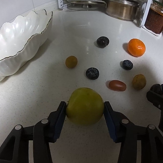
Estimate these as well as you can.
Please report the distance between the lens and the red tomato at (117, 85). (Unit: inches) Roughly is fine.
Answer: roughly 6in
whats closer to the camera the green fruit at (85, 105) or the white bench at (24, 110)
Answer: the green fruit
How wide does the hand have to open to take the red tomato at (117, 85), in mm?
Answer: roughly 17mm
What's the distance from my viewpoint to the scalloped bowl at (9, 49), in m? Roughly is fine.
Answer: roughly 0.21m
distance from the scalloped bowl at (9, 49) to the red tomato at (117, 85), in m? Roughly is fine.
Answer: roughly 0.31m
